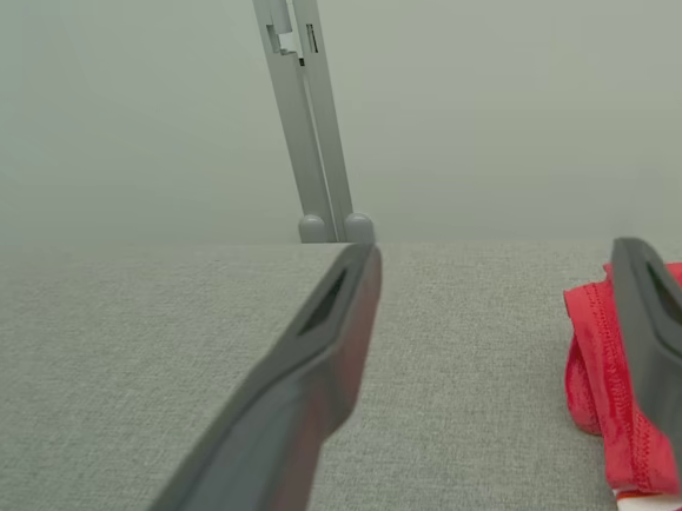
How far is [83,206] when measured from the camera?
0.970 m

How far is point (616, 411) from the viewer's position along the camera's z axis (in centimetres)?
25.3

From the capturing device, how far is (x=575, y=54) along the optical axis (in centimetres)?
66.1

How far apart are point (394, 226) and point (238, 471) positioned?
0.792 metres

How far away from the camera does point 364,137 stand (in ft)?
2.609

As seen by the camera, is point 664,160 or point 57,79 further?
point 57,79

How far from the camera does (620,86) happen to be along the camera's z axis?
66.4 cm

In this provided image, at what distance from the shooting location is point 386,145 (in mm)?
793

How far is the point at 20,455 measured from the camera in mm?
345

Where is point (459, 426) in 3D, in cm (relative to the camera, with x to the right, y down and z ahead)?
(6.0, 8.7, 29.4)

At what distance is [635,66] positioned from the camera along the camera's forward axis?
64.7 centimetres

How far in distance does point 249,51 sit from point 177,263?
0.370 metres

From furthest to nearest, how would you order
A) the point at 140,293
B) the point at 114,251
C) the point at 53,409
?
the point at 114,251
the point at 140,293
the point at 53,409

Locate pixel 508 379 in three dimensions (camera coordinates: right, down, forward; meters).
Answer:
(0.092, 0.070, 0.315)

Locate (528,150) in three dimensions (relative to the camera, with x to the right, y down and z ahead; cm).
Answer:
(24.7, -13.8, 73.8)

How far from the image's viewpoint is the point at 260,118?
0.824 metres

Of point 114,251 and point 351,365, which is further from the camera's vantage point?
point 114,251

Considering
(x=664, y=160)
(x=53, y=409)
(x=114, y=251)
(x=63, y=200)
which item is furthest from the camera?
(x=63, y=200)

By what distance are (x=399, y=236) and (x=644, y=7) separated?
17.75 inches

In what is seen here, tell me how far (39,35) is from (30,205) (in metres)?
0.269

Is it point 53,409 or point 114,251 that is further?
point 114,251

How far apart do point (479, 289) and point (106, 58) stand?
0.658 metres

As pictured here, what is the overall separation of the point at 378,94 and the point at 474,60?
0.134 m
